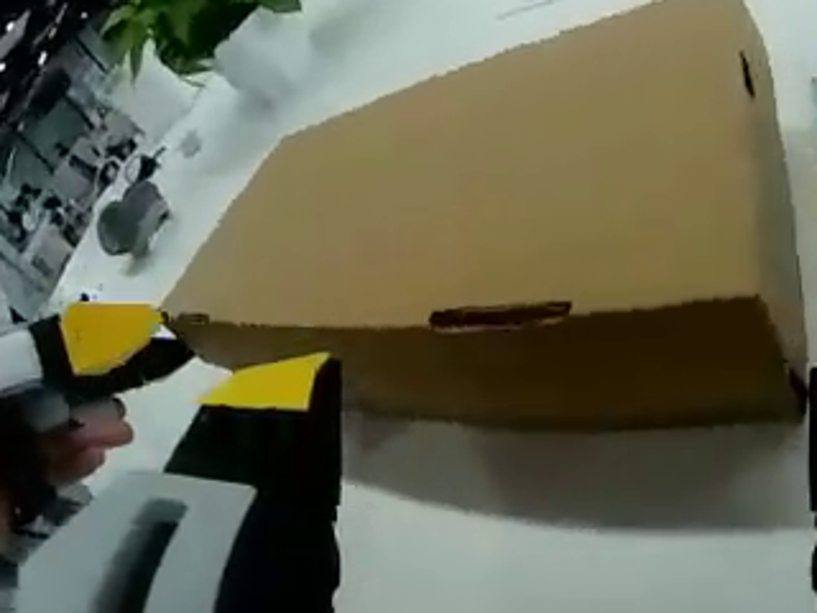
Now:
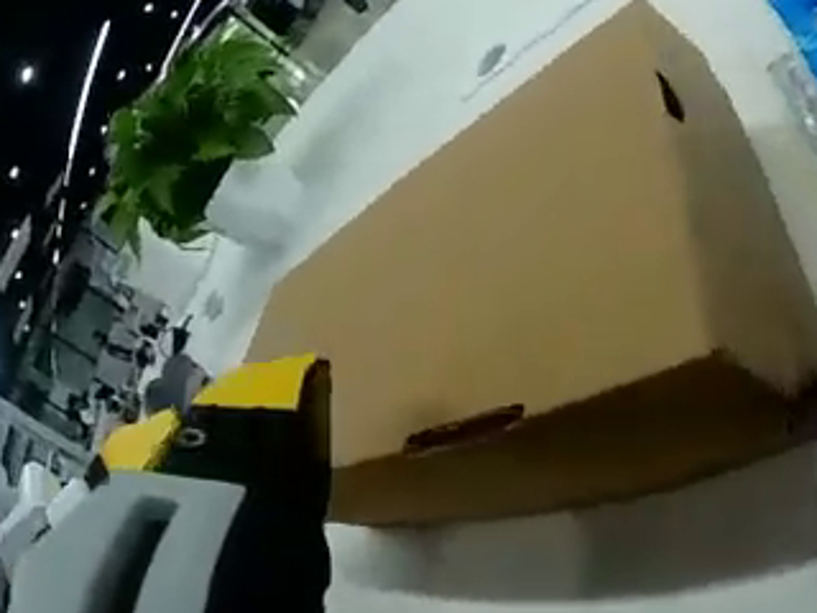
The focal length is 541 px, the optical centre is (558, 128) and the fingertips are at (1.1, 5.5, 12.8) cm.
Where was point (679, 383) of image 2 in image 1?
[718, 319]
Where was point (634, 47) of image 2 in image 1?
[722, 21]
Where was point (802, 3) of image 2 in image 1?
out of view
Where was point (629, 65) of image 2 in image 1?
[714, 35]
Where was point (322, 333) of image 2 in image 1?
[335, 197]
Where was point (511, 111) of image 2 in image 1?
[576, 42]
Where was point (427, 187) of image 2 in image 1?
[465, 91]
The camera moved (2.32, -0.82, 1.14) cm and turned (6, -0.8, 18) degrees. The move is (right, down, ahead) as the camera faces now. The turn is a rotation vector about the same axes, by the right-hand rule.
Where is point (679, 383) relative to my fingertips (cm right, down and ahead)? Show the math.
Match in image 1: (718, 319)
Lens distortion: large, but it has little effect on this depth
Corrected for the turn = (718, 319) rotated by (-6, 0.8, -18) degrees = (795, 322)
Parallax in x = 795 − 679 = 116 px
Pixels from centre = 795 − 558 = 237 px
Depth = (focal length × move right − pixels from centre × move ahead) ÷ parallax = (541 × 2.32 − 237 × 1.14) ÷ 116 = (1255.12 − 270.18) ÷ 116 = 984.94 ÷ 116 = 8.5 cm
Right of the camera ≈ 2.1 cm
Down from the camera ≈ 4.4 cm
Offset = (right, down, depth) − fingertips = (2.1, 4.4, 8.5) − (1.1, 5.5, 12.8) = (1.0, -1.1, -4.3) cm
Would the fingertips close on that exact spot? maybe
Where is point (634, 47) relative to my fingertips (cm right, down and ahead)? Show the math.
Match in image 1: (722, 21)
Lens distortion: too large to triangulate
Depth ≈ 16.1 cm
Right of the camera = (x − centre x) × depth ÷ focal length = (634 − 558) × 16.1 ÷ 541 = 2.3 cm
Down from the camera = (y − centre y) × depth ÷ focal length = (47 − 128) × 16.1 ÷ 541 = -2.4 cm
Offset = (right, down, depth) − fingertips = (2.3, -2.4, 16.1) − (1.1, 5.5, 12.8) = (1.2, -7.9, 3.3) cm
Would the fingertips close on that exact spot? no
